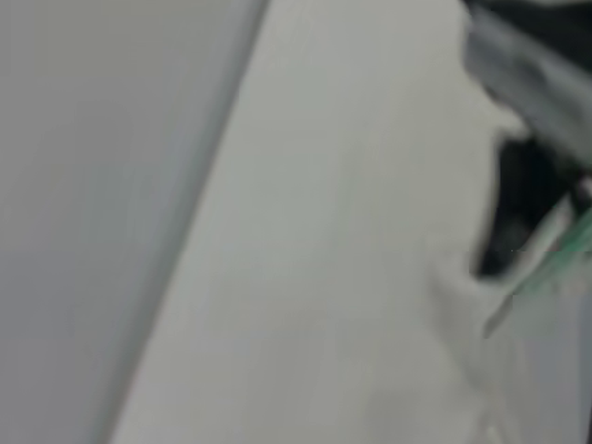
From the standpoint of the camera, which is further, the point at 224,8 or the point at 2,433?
the point at 224,8

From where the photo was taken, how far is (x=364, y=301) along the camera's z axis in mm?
497

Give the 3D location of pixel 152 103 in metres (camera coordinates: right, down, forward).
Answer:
(-0.096, -0.080, 0.574)

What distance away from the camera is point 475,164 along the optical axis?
1.794ft

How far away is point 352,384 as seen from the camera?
0.463m

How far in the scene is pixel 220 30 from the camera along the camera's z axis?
0.657m

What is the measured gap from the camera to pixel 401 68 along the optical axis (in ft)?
2.042

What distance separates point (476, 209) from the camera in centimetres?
52.4

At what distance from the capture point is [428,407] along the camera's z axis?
1.462 ft

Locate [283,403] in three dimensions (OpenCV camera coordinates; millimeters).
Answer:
(-7, 101, 464)

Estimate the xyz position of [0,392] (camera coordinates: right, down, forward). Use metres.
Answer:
(-0.156, 0.091, 0.458)

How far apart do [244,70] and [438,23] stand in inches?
6.14

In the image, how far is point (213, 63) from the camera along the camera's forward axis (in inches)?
25.43

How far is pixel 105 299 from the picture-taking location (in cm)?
53.0

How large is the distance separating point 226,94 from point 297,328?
0.229m

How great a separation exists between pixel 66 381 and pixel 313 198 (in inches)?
7.54

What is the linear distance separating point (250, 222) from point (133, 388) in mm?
133

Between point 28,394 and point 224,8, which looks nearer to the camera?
point 28,394

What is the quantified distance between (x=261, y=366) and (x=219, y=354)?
0.093 ft

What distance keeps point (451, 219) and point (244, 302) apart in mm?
140
